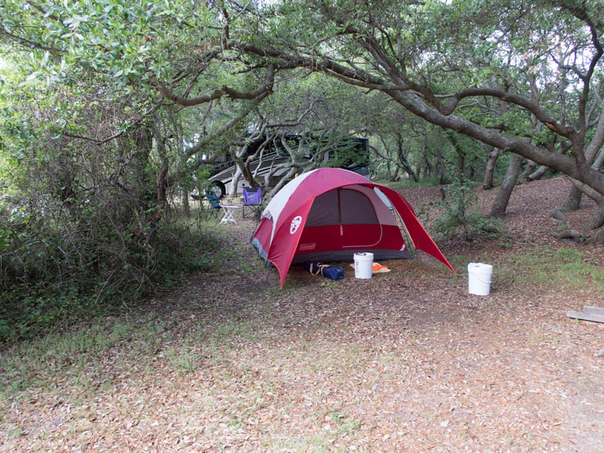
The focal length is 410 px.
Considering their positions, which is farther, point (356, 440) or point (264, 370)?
point (264, 370)

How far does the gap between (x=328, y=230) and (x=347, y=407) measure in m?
3.85

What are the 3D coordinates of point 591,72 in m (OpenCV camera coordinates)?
(3.64, -1.93, 5.07)

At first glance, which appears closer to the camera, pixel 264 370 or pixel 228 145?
pixel 264 370

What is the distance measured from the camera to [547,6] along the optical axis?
474 centimetres

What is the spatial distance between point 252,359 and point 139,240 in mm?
2126

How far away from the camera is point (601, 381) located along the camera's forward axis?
9.48 ft

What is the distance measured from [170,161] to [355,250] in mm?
3064

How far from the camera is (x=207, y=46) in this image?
4.46 metres

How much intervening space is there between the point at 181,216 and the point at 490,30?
4.61 m

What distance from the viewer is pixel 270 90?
198 inches

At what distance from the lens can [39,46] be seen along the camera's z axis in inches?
165

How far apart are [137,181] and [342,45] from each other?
3121 millimetres

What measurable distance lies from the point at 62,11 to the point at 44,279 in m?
2.82

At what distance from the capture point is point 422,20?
5.17 m

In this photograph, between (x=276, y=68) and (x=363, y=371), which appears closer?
(x=363, y=371)

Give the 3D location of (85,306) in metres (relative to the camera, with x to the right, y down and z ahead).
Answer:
(-2.31, 0.86, 4.47)

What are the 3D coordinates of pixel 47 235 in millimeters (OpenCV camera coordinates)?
(-2622, 93, 4323)

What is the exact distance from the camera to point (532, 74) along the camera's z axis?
5.57 m

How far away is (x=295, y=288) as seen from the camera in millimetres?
5352

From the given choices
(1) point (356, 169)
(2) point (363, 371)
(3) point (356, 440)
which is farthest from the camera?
(1) point (356, 169)

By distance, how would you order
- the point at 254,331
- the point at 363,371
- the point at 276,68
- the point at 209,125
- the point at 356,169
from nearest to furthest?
the point at 363,371 → the point at 254,331 → the point at 276,68 → the point at 209,125 → the point at 356,169

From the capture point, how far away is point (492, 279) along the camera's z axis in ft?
17.2
